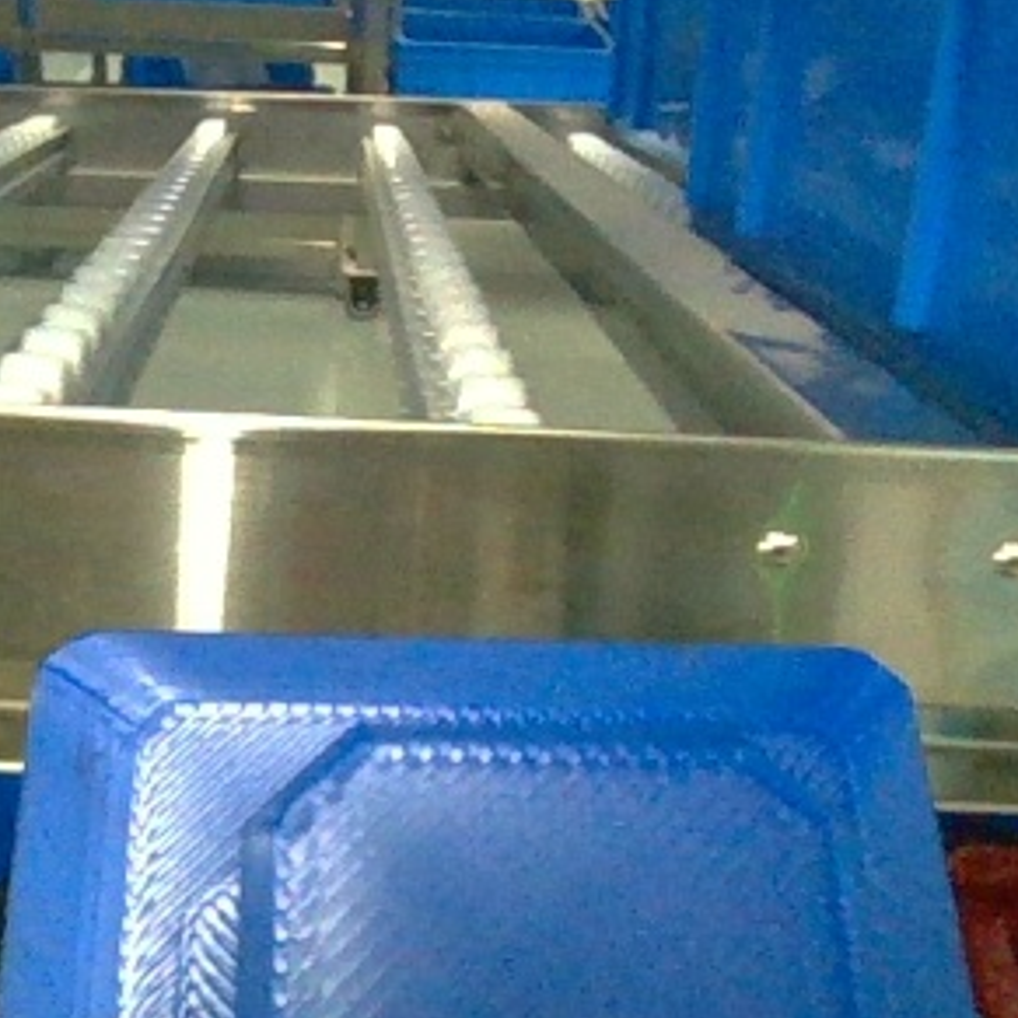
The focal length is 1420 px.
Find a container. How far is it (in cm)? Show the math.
Position in the image: (323, 851)
Edges: (1, 997), (967, 997)
Size in the image = 967 - 1 = 966 px
True size ≈ 4.3 cm
Distance from the camera = focal length × true size / size in the image = 1420 × 4.3 / 966 = 6.3 cm
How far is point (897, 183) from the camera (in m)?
0.477
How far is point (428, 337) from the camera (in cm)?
48.5
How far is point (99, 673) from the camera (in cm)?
6.6
